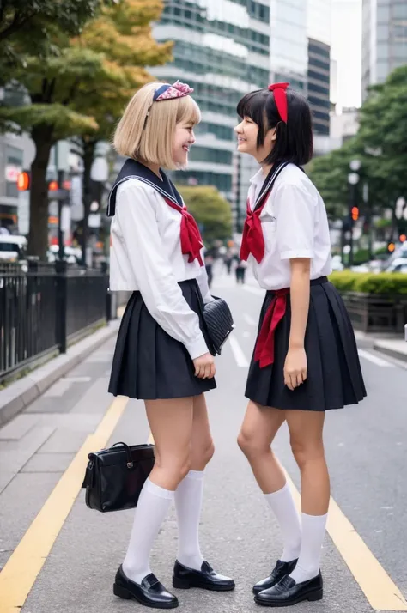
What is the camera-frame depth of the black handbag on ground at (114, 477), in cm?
399.8
